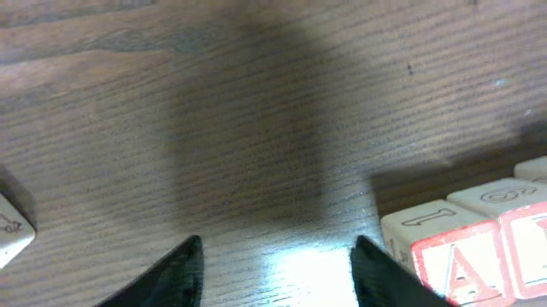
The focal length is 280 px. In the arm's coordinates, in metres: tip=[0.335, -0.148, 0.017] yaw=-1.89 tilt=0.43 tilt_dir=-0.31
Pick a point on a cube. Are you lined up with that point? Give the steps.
Cube: at (18, 234)
Spot straight below the gripper: (273, 228)
Offset right in the image: about -0.108 m
Offset up in the image: about -0.002 m
Image right, in the arm's axes = (cos(yaw), sin(yaw)) = (cos(-1.89), sin(-1.89)) = (-0.314, -0.949)
Image up, in the arm's axes = (-sin(yaw), cos(yaw)) = (0.949, -0.314)
Move = offset right * image right + offset up * image up = -0.108 * (-0.314, -0.949) + (-0.002) * (0.949, -0.314) = (0.032, 0.103) m
New position = tip + move = (0.335, -0.148) + (0.032, 0.103) = (0.367, -0.045) m
Length of the move = sqrt(0.032^2 + 0.103^2) = 0.108 m
Lined up (within 0.02 m)? 0.108 >= 0.02, so no
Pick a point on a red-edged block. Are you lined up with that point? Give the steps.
Red-edged block: at (523, 222)
Spot straight below the gripper: (273, 228)
Offset right in the image: about 0.084 m
Offset up in the image: about 0.012 m
Image right, in the arm's axes = (cos(yaw), sin(yaw)) = (cos(-1.89), sin(-1.89)) = (-0.314, -0.949)
Image up, in the arm's axes = (-sin(yaw), cos(yaw)) = (0.949, -0.314)
Move = offset right * image right + offset up * image up = 0.084 * (-0.314, -0.949) + 0.012 * (0.949, -0.314) = (-0.015, -0.083) m
New position = tip + move = (0.335, -0.148) + (-0.015, -0.083) = (0.320, -0.231) m
Length of the move = sqrt((-0.015)^2 + (-0.083)^2) = 0.084 m
Lined up (within 0.02 m)? 0.084 >= 0.02, so no
